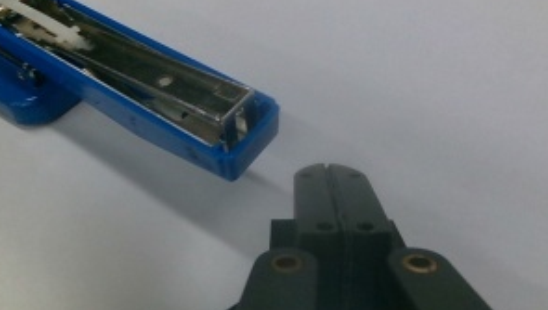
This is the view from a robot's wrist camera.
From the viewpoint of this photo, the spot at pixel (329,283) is 0.077m away.
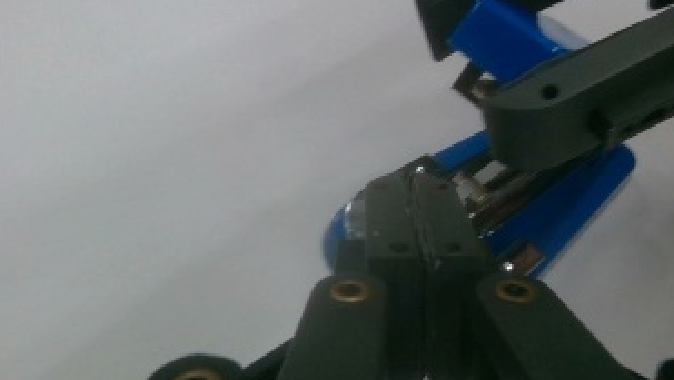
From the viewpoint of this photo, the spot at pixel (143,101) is 0.193m away.
